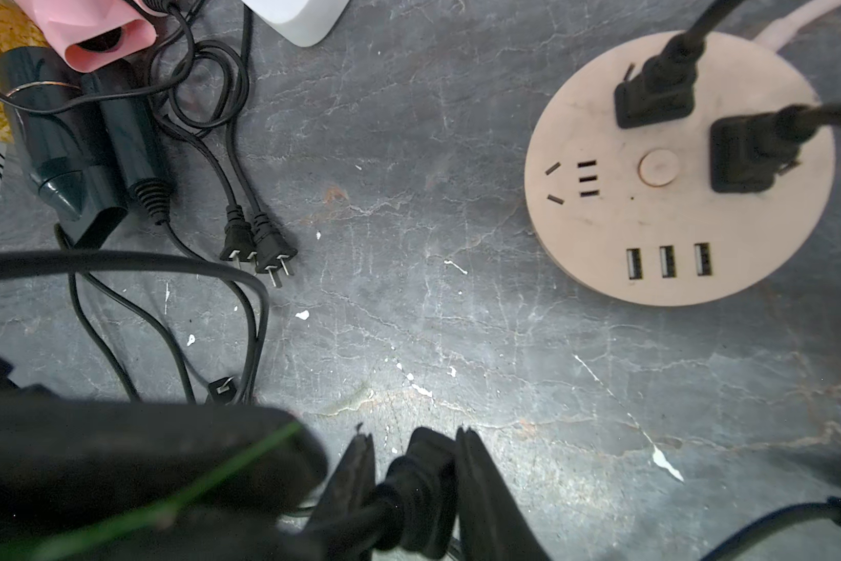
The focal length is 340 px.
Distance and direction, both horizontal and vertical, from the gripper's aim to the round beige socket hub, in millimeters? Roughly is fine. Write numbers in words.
ninety-nine millimetres to the right, twenty-seven millimetres up
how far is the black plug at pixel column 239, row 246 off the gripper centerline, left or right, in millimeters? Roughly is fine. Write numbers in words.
one hundred twenty-six millimetres to the left
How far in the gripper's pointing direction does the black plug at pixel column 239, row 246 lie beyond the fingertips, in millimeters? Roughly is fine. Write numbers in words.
one hundred fifty-five millimetres
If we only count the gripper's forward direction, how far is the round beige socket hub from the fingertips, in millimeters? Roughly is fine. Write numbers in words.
seventy millimetres
